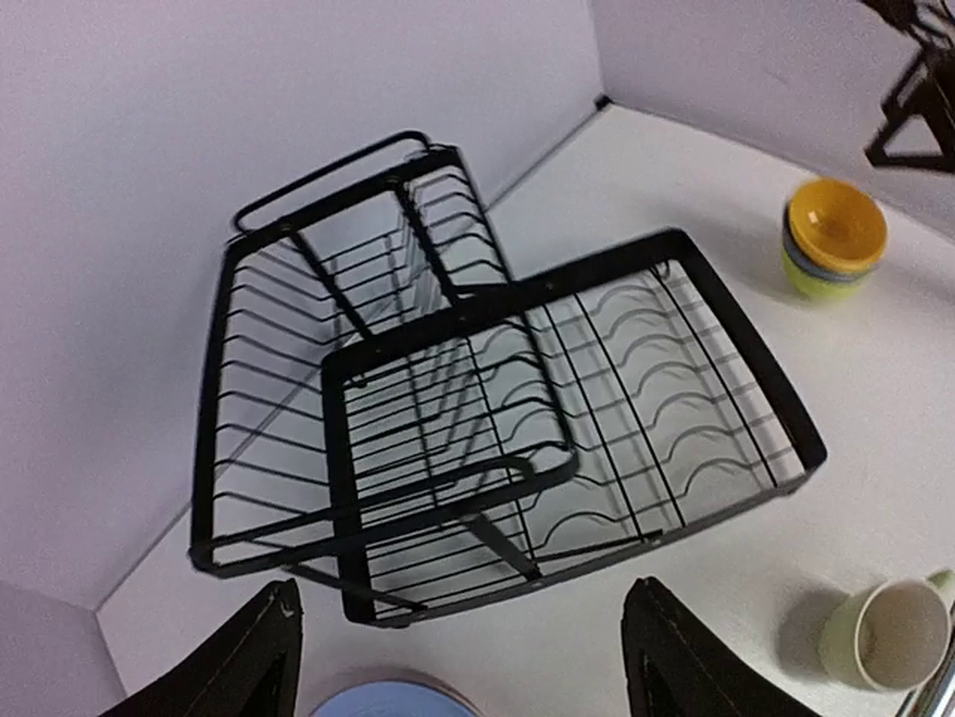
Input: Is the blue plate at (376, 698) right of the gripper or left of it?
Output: left
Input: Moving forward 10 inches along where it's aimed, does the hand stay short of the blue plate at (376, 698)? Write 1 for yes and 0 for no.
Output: 0
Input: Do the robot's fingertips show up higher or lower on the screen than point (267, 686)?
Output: higher
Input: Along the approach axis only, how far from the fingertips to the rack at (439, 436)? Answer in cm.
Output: approximately 35.4 centimeters
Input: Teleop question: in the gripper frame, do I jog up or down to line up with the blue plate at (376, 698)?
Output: down
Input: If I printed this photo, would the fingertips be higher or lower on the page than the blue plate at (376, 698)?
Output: higher
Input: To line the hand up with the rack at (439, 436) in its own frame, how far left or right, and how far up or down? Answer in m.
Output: left 0.025 meters / down 0.204 meters
